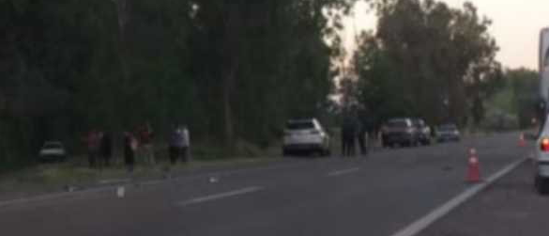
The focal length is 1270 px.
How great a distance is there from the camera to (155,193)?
965 inches

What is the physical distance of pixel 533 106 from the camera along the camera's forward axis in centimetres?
4372

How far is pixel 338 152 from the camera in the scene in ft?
199

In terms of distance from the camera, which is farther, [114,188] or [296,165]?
[296,165]

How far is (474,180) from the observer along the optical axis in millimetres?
27898

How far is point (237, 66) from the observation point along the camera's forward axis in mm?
58627

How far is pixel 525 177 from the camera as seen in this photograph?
30090 millimetres

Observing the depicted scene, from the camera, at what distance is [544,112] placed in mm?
36355

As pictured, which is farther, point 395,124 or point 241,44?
point 395,124

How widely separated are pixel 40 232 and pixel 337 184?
11504 mm

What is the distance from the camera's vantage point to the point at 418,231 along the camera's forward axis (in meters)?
16.2

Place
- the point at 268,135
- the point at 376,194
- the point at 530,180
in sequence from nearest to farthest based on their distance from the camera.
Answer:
the point at 376,194
the point at 530,180
the point at 268,135

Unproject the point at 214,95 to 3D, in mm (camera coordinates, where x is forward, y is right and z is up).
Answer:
(59844, -2826, 1060)

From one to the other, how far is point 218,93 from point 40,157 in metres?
8.89

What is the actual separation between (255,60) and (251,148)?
197 inches

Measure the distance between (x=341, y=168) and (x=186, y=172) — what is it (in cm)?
477

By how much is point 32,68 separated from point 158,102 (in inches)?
211

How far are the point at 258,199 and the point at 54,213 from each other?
424 centimetres

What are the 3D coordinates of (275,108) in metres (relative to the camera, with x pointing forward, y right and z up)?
(62.63, 0.05, 0.46)

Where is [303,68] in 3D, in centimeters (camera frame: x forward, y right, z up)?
(6564, 150, 257)

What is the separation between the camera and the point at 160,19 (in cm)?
5125

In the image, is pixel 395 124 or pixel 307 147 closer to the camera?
pixel 307 147

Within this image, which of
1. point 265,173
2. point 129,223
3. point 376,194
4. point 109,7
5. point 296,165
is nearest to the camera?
point 129,223
